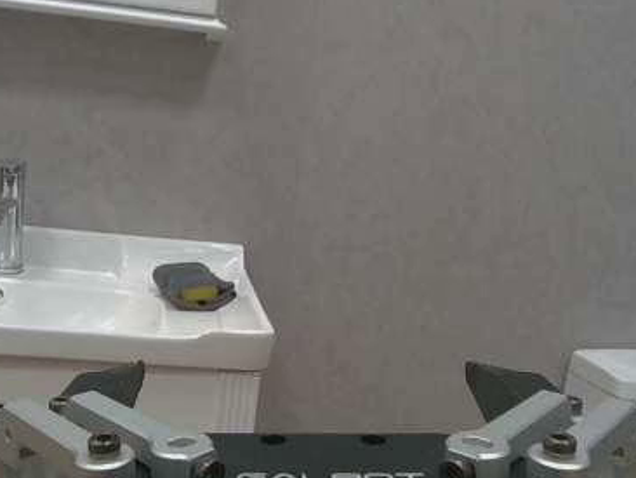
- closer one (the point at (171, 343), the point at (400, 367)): the point at (171, 343)
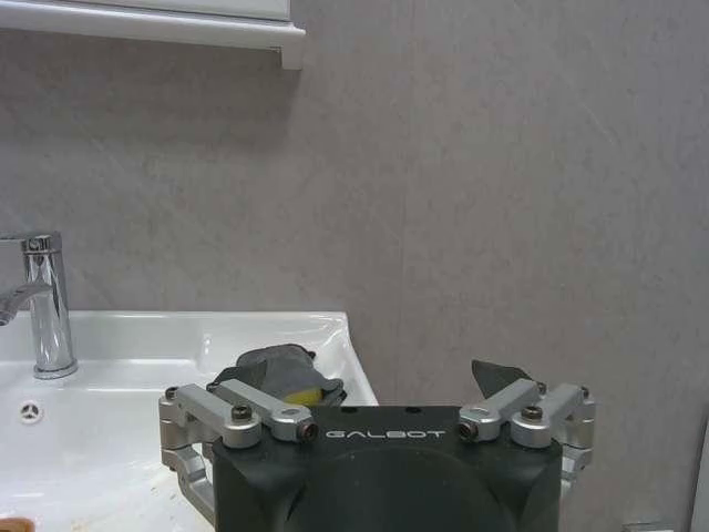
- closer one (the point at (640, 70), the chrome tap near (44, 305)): the chrome tap near (44, 305)
